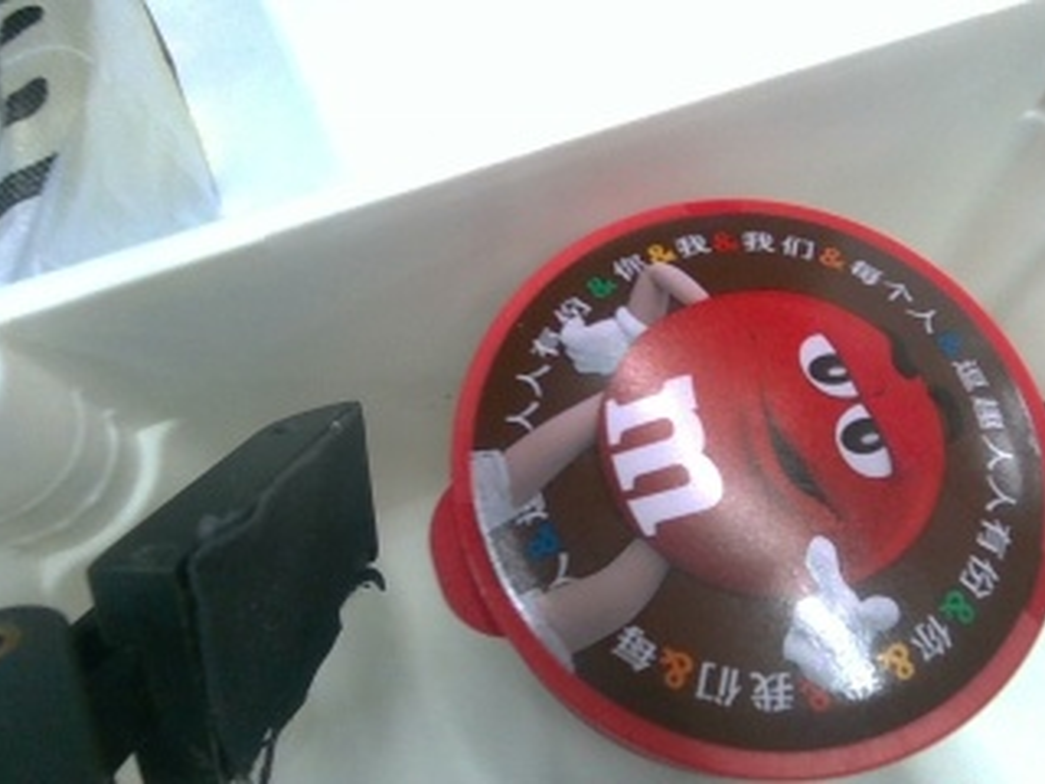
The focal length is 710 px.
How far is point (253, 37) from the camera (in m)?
0.208
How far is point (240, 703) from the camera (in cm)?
6.1
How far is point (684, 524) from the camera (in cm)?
6.8
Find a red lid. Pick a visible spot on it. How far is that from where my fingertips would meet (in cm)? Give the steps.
Where the fingertips would meet: pixel (684, 445), depth ≈ 11.2 cm
Red lid: pixel (749, 517), depth ≈ 6.8 cm
Ahead = object depth - fingertip depth = 6.8 - 11.2 = -4.4 cm
Right of the fingertips ≈ 0.3 cm
Down from the fingertips ≈ 0.4 cm
Total distance = √(ahead² + right² + down²) = √((-4.4)² + 0.3² + 0.4²) = 4.4 cm
